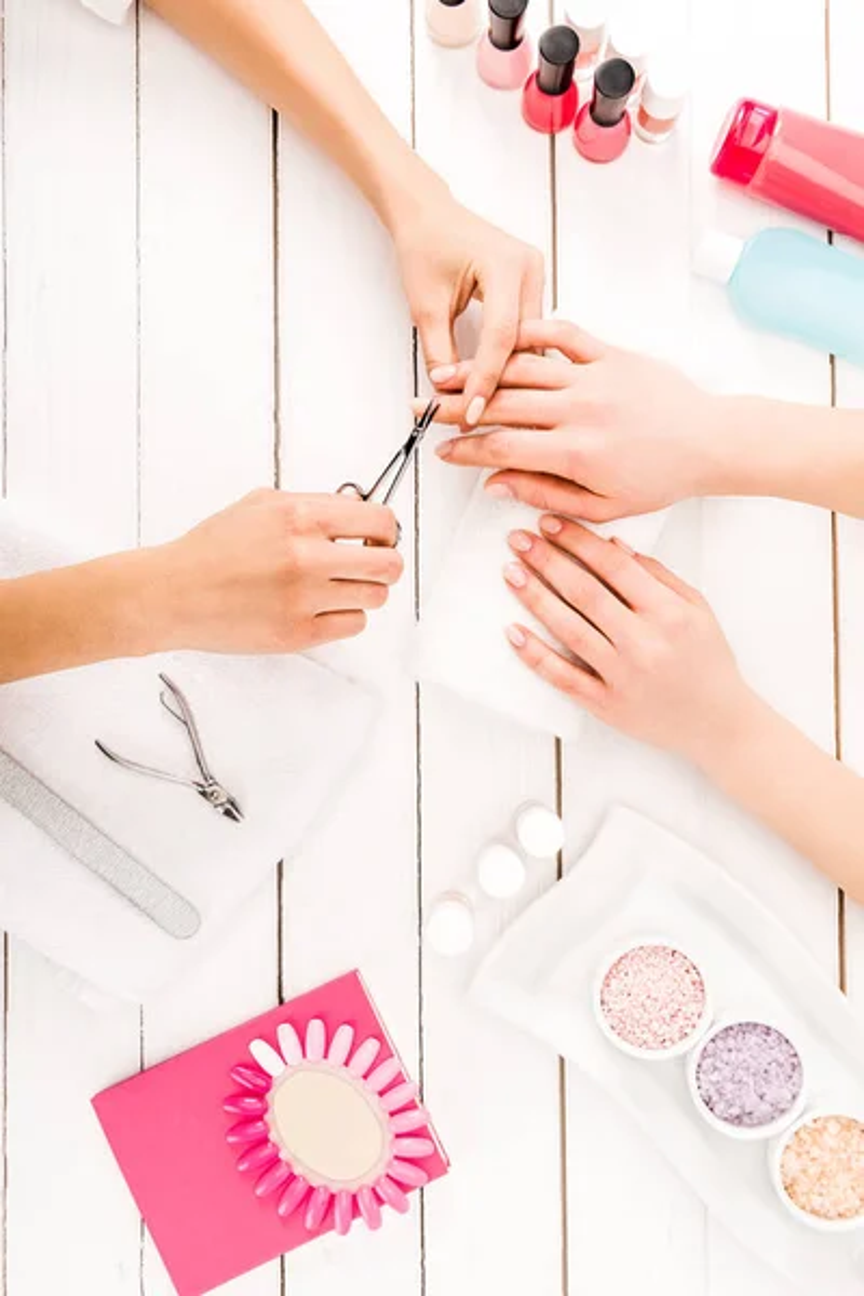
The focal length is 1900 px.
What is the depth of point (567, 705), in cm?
113.0
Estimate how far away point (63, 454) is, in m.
1.18
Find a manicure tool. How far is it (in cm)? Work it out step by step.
Position in the image: (199, 757)
Edge pixels: (160, 675), (234, 821)
Size in pixels = sqrt((234 - 160)**2 + (821 - 675)**2) = 164 px
Actual size ~ 9.9 cm
Distance = focal length * actual size / size in pixels = 1900 * 9.9 / 164 = 114.7 cm
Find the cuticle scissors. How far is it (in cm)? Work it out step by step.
Position in the image: (394, 463)
Edge pixels: (363, 500), (439, 405)
Size in pixels = sqrt((439 - 363)**2 + (500 - 405)**2) = 122 px
Actual size ~ 7.5 cm
Distance = focal length * actual size / size in pixels = 1900 * 7.5 / 122 = 116.8 cm
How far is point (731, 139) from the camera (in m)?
1.16
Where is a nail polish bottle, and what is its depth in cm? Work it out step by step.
Position in the image: (554, 83)
Edge pixels: (545, 132), (562, 27)
Size in pixels = sqrt((562 - 545)**2 + (132 - 27)**2) = 106 px
Actual size ~ 6.4 cm
Distance = focal length * actual size / size in pixels = 1900 * 6.4 / 106 = 114.7 cm
